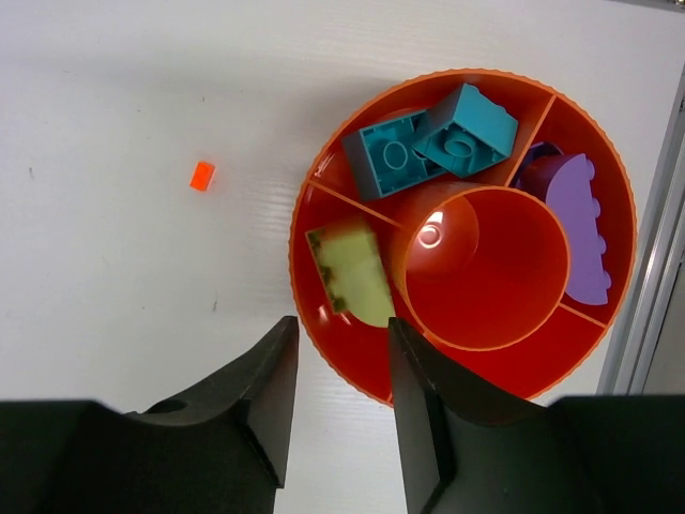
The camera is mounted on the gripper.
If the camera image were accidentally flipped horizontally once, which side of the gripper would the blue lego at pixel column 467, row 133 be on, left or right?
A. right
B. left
B. left
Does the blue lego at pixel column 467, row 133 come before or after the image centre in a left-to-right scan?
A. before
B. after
B. after
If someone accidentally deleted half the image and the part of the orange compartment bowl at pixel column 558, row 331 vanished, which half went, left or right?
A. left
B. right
B. right
